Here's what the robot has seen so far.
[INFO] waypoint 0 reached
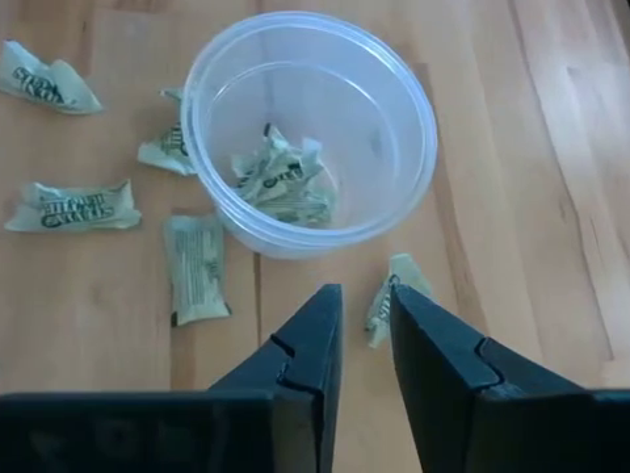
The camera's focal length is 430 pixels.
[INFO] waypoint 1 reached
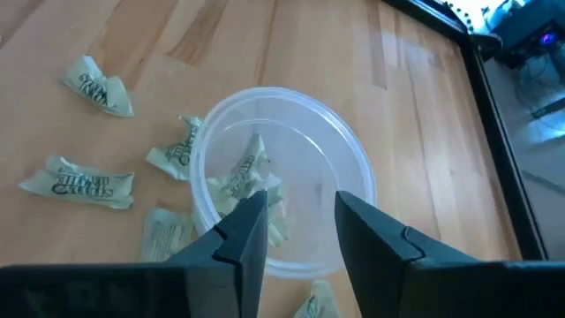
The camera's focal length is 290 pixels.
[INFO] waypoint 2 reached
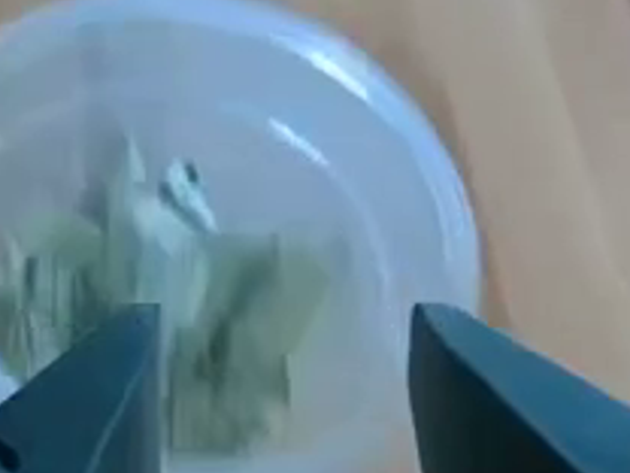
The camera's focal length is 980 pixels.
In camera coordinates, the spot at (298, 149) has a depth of 224 millimetres.
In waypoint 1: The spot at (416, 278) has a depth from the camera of 54 millimetres.
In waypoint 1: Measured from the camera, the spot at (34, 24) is 215 millimetres away.
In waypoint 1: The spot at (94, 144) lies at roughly 196 millimetres from the camera.
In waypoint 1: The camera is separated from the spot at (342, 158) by 186 millimetres.
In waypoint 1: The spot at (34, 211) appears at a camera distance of 168 millimetres.
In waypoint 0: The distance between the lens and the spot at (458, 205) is 278 millimetres.
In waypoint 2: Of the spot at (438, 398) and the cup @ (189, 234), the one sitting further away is the cup @ (189, 234).
